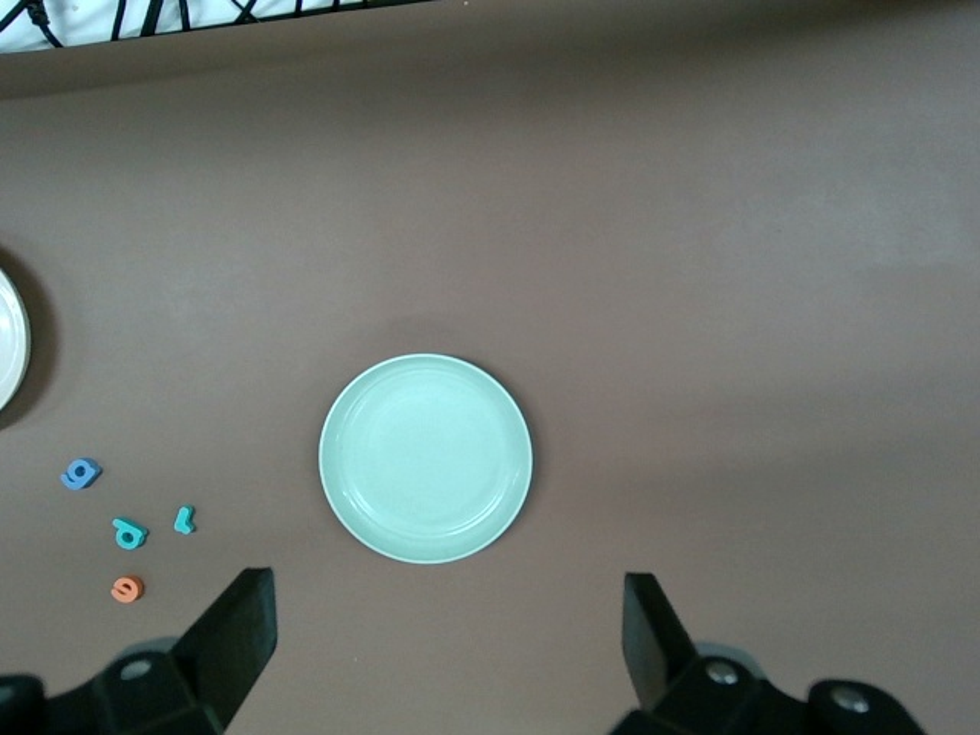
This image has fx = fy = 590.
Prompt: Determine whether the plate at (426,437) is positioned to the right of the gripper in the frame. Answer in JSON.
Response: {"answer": false}

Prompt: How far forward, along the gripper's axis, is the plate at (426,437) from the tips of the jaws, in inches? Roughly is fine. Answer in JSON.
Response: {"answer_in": 16}

